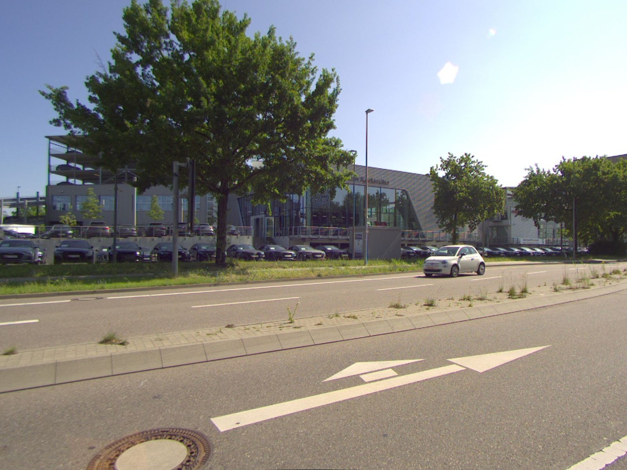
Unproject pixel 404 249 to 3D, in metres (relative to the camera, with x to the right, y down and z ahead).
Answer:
(8.00, 1.24, 33.79)

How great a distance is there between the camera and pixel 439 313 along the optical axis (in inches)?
276

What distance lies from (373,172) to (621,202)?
27.4 m

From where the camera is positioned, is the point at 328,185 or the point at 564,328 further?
the point at 328,185

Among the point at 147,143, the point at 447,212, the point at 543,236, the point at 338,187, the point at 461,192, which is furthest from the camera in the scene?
the point at 543,236

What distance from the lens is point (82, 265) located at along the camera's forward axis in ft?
61.6

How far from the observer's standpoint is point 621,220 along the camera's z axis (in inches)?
1811

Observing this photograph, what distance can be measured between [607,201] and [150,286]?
143ft

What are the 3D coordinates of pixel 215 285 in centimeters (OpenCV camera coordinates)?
(-350, 174, 1382)

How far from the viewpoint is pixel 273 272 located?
17520 millimetres

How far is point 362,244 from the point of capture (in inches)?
1233

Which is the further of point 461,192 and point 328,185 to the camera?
point 461,192

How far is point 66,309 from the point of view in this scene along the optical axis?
8416mm

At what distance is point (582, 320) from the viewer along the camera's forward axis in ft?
23.5

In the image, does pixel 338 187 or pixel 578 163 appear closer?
pixel 338 187

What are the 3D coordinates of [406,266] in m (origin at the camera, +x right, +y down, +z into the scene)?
(5.50, 1.79, 22.89)

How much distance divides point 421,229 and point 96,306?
52717mm

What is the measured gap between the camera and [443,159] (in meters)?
34.3

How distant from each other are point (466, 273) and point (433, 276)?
226 centimetres

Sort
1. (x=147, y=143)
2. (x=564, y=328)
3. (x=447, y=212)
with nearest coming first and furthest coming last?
1. (x=564, y=328)
2. (x=147, y=143)
3. (x=447, y=212)

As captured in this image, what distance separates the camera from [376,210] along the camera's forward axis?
235 ft

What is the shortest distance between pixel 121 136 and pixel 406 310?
1421 cm

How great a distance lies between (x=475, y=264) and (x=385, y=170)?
35.6m
